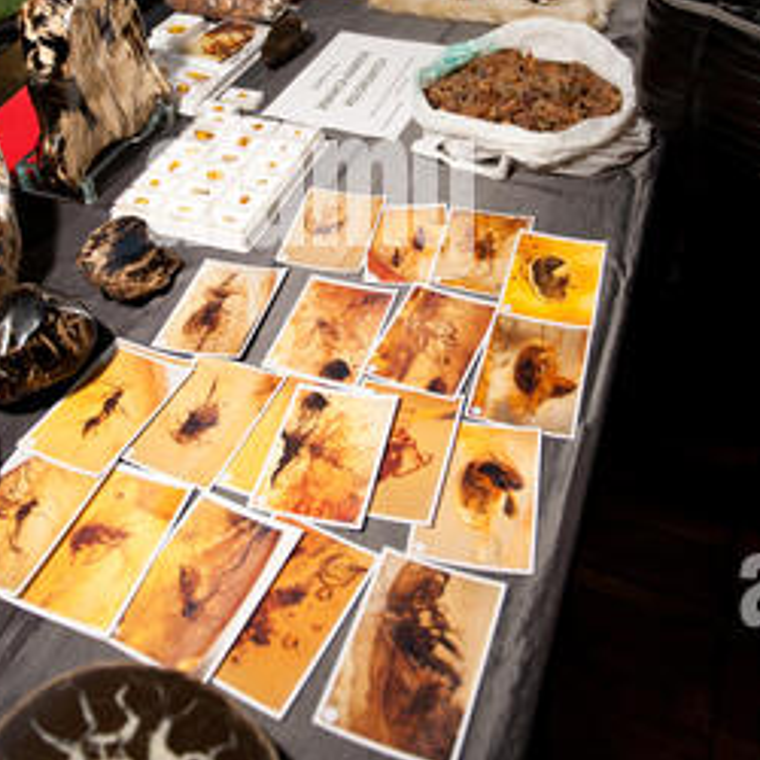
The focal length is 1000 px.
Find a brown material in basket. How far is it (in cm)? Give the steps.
Location: (524, 92)
Opposite edges: (430, 86), (618, 95)
Size in the image = sqrt((618 - 430)^2 + (95 - 86)^2) = 188 px
True size: about 20.3 cm
Distance from the camera = focal length * true size / size in the image = 1000 * 20.3 / 188 = 108.0 cm
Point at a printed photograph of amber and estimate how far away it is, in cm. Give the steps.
Location: (414, 661)
Opposite edges: (384, 752), (445, 570)
Size in the image = sqrt((445 - 384)^2 + (752 - 570)^2) = 192 px
True size: about 12.4 cm
Distance from the camera = focal length * true size / size in the image = 1000 * 12.4 / 192 = 64.6 cm
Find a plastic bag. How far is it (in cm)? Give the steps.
Location: (515, 135)
Opposite edges: (414, 114), (633, 80)
Size in the image = sqrt((633 - 414)^2 + (114 - 80)^2) = 222 px
True size: about 23.9 cm
Distance from the camera = focal length * true size / size in the image = 1000 * 23.9 / 222 = 107.7 cm
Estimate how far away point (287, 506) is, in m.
0.73
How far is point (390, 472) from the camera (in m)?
0.74
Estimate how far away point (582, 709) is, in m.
0.98
